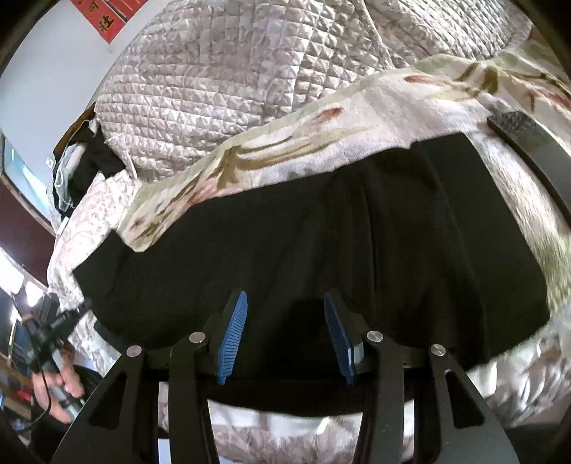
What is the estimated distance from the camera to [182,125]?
0.477m

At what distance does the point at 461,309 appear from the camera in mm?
84

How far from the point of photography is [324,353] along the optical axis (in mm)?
107

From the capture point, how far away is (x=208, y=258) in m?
0.175

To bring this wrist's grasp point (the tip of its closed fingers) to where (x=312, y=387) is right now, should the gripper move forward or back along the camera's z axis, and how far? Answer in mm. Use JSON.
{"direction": "back", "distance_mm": 31}

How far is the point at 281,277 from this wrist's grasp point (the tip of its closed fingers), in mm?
18

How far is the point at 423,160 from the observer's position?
0.136 metres

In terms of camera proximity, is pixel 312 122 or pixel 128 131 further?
pixel 128 131

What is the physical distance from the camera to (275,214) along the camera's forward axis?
177mm

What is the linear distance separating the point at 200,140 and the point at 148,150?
7.25 inches

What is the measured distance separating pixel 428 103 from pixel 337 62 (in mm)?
275

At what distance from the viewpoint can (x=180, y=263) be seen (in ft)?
0.594

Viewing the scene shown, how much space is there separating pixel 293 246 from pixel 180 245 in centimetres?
11.4

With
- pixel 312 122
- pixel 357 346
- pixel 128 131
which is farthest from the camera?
pixel 128 131

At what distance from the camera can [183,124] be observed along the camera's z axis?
0.477 meters

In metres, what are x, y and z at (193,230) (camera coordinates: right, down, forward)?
(-0.087, -0.008, 0.201)

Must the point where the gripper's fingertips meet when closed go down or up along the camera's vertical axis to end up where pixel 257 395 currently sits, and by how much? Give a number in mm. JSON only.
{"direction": "down", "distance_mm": 54}

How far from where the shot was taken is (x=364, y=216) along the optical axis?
14.2 centimetres

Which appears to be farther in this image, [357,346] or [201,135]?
[201,135]

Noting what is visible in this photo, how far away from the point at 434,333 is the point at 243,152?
0.396 meters

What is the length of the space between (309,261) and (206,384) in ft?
0.331

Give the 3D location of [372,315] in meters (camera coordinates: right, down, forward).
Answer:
(0.049, 0.042, 0.109)

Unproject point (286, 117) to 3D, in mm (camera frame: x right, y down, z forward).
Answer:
(5, -253, 409)

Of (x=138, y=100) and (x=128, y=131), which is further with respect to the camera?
(x=128, y=131)

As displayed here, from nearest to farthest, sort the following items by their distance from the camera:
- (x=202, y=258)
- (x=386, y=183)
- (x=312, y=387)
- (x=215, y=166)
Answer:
(x=312, y=387) → (x=386, y=183) → (x=202, y=258) → (x=215, y=166)

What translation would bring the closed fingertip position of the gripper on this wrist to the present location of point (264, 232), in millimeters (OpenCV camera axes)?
(-16, -42, 41)

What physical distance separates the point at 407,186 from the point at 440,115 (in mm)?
142
